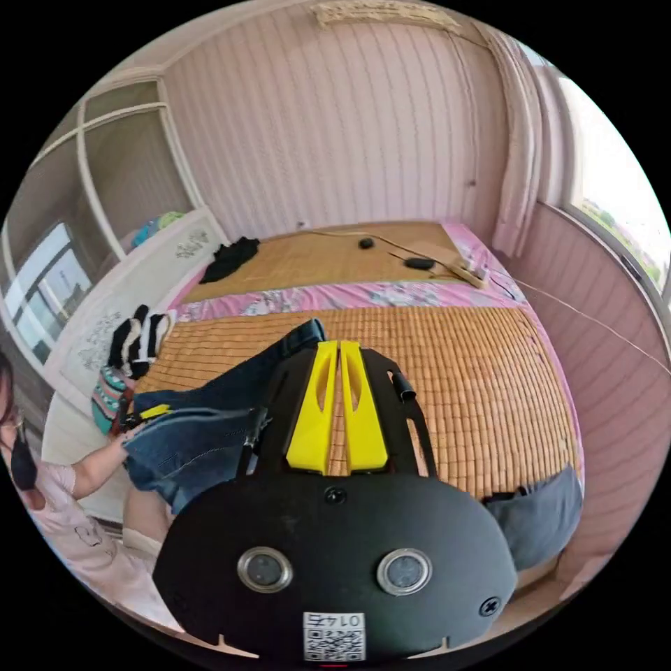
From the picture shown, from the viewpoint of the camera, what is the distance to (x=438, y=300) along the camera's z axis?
767 mm

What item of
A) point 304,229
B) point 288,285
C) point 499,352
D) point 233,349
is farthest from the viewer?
point 304,229

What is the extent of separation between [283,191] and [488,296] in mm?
1679

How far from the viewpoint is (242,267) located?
1360 millimetres

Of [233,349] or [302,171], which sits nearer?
[233,349]

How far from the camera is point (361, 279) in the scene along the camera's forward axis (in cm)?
94.3

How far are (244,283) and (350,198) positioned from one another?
1.07 m

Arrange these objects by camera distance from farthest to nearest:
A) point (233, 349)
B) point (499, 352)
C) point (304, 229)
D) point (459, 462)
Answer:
point (304, 229)
point (233, 349)
point (499, 352)
point (459, 462)

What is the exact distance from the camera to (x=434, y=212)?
129.4cm

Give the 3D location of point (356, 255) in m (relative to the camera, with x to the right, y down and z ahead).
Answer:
(0.114, -0.522, 1.114)

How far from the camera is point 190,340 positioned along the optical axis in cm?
91.2

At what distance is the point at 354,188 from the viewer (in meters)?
1.27

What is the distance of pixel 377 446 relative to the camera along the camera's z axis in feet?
0.21

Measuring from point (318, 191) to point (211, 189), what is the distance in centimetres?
106.3

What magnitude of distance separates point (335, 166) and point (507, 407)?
1.76 metres

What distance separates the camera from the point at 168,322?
1033mm

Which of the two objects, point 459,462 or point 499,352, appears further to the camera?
point 499,352

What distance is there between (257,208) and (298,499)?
205.5 cm

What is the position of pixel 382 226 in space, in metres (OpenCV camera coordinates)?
(0.358, -0.908, 1.373)

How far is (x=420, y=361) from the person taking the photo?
600 millimetres

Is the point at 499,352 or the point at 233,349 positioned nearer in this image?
the point at 499,352

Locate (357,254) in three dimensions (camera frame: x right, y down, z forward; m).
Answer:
(0.123, -0.531, 1.123)

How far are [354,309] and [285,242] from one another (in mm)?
1104
